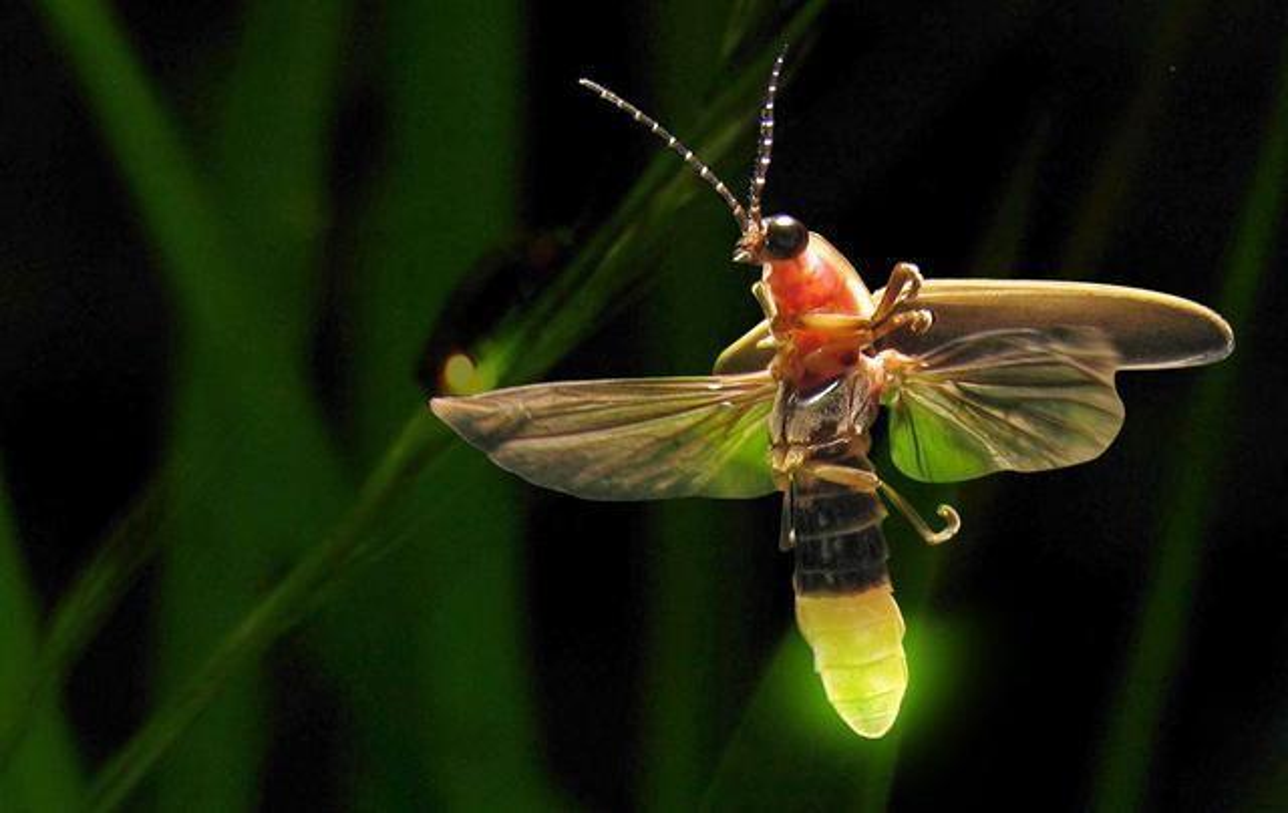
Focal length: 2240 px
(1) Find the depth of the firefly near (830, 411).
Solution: 5.4 cm
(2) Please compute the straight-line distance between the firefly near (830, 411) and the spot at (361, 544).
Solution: 1.6 cm
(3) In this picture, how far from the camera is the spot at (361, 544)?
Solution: 6.3 cm
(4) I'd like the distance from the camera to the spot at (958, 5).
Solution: 6.8 cm
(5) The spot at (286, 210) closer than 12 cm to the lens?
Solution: Yes
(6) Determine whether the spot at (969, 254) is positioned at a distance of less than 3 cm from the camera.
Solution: No
